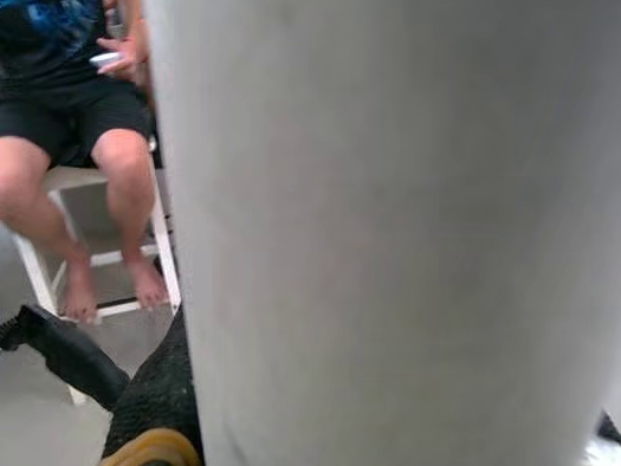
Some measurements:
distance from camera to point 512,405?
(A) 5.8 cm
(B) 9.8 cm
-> (A) 5.8 cm
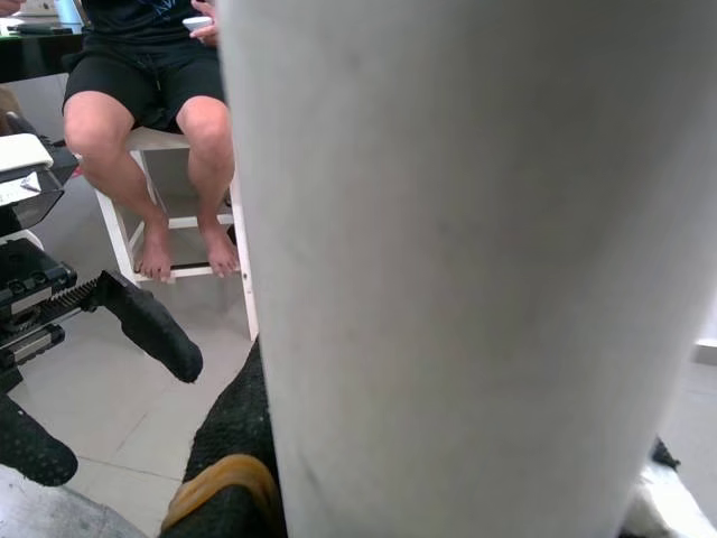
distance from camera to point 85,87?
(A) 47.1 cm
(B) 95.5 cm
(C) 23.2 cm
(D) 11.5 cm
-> (B) 95.5 cm
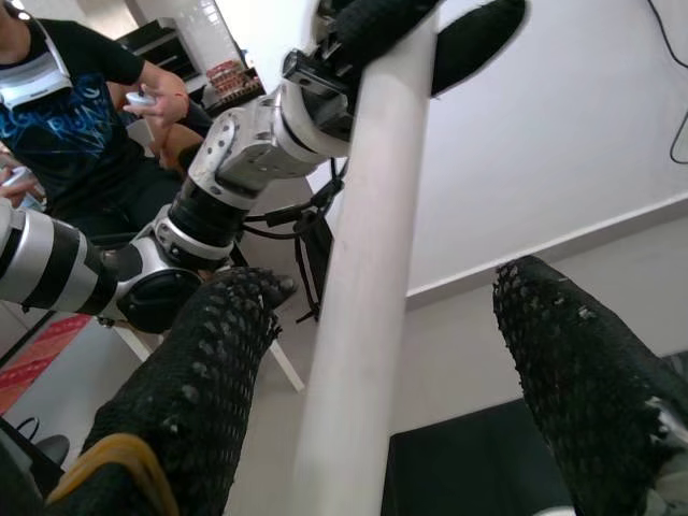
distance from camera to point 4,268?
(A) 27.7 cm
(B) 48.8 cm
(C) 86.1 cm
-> (A) 27.7 cm
